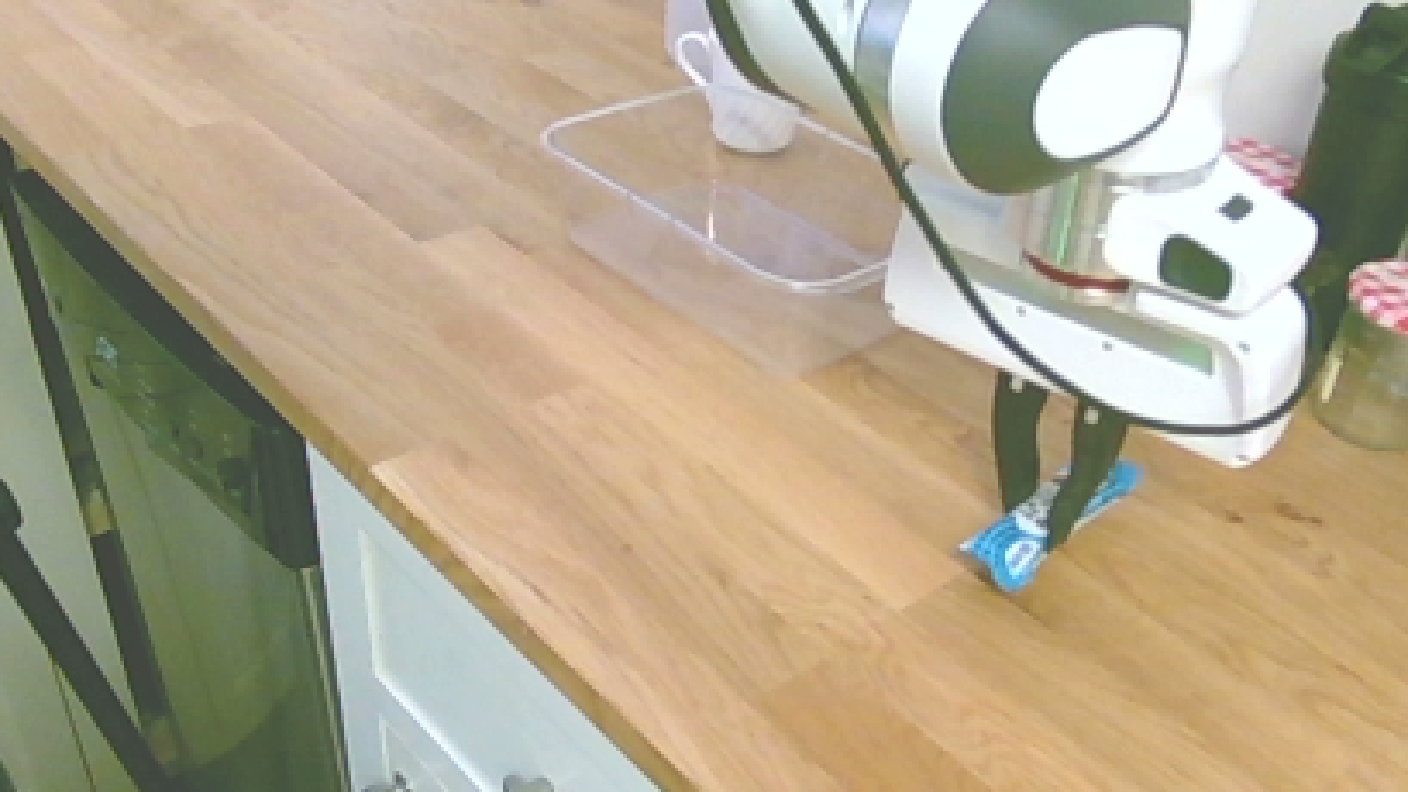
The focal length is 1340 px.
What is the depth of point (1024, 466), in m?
0.667
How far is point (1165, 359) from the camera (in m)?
0.578
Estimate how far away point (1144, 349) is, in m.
0.583
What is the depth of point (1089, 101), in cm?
45.8
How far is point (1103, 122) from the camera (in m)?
0.467
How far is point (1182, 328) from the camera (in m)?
0.569
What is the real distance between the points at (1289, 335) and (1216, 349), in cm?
2.9
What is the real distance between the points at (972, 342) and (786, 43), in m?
0.194
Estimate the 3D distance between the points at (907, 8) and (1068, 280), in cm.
16.6
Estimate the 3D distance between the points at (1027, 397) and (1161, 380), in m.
0.077
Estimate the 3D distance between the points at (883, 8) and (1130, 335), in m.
0.200
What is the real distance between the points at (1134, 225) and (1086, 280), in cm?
4.2
